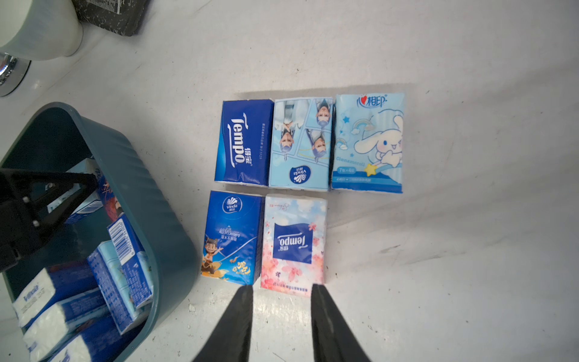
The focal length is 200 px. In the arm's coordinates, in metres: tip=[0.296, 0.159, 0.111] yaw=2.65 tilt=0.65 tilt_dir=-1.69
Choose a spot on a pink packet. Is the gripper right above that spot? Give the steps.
Pink packet: pixel (292, 241)
Spot straight below the gripper: (305, 261)
Gap right in the image ≈ -0.010 m
Gap up in the image ≈ 0.014 m
Image right, in the arm's axes = (cos(yaw), sin(yaw)) = (cos(2.65), sin(2.65)) = (-0.882, 0.472)
Image up, in the arm's axes = (-sin(yaw), cos(yaw)) = (-0.472, -0.882)
Move = gap right * image right + gap up * image up = -0.010 * (-0.882, 0.472) + 0.014 * (-0.472, -0.882) = (0.002, -0.017) m
Goal = tip + move = (0.296, 0.159) + (0.002, -0.017) = (0.298, 0.142) m
Length of the move = sqrt(0.002^2 + (-0.017)^2) = 0.017 m
Lined up (within 0.02 m)? 0.017 < 0.02, so yes
